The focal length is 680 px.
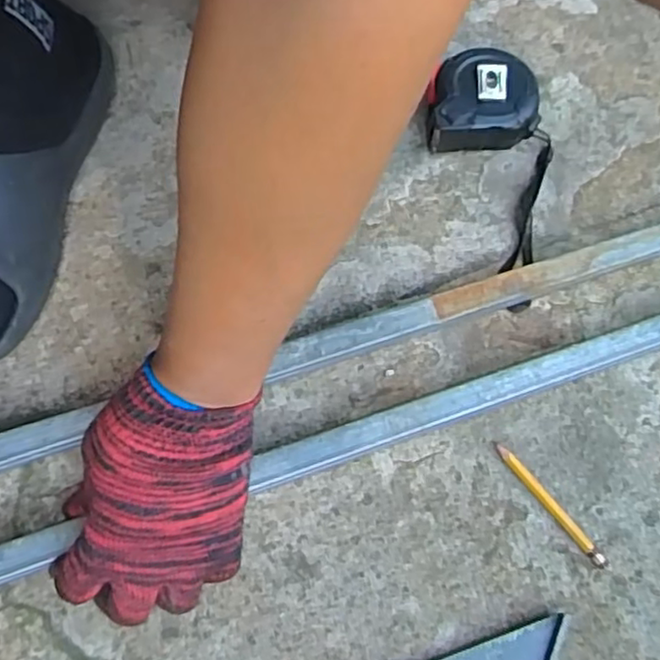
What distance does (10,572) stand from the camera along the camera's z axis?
39.5 centimetres

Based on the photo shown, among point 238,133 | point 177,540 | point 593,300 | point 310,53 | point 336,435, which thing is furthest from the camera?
point 593,300

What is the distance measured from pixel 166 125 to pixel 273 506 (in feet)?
1.026

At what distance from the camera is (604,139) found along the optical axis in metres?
0.546

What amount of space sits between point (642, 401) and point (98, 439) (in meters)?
0.358

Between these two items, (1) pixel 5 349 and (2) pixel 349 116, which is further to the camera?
(1) pixel 5 349

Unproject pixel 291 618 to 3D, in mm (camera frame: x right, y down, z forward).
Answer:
(-23, 174, 407)

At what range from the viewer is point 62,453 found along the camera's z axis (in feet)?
1.439

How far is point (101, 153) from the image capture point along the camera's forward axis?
0.529 m

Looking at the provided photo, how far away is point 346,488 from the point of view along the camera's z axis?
0.437 m

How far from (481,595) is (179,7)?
1.716 ft

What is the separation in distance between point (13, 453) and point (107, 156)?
0.787 ft

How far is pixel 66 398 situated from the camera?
45.5 centimetres

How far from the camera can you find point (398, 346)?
0.475 m

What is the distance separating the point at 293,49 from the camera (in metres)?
0.202

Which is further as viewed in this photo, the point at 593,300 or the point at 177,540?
the point at 593,300

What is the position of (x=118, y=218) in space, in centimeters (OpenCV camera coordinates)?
(-15.9, -8.4, 50.8)

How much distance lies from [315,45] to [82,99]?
0.354m

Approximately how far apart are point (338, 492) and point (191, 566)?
0.103 m

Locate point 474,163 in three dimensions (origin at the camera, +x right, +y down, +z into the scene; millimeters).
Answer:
(114, -132, 536)

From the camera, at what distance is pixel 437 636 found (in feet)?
1.328

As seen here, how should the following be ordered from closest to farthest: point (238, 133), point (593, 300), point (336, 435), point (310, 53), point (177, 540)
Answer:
1. point (310, 53)
2. point (238, 133)
3. point (177, 540)
4. point (336, 435)
5. point (593, 300)
